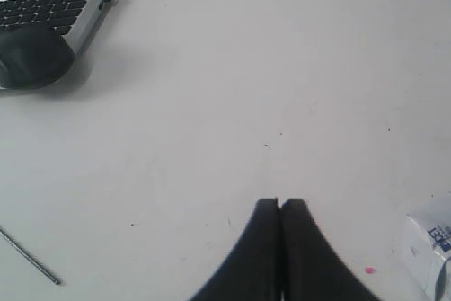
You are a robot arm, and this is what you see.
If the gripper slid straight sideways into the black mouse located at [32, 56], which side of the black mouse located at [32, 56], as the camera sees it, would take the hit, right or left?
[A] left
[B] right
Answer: [B] right
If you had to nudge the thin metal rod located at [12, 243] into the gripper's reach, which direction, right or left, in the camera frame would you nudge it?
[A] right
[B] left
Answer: [A] right
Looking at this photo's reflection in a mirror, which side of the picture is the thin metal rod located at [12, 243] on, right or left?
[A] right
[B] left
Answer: [A] right
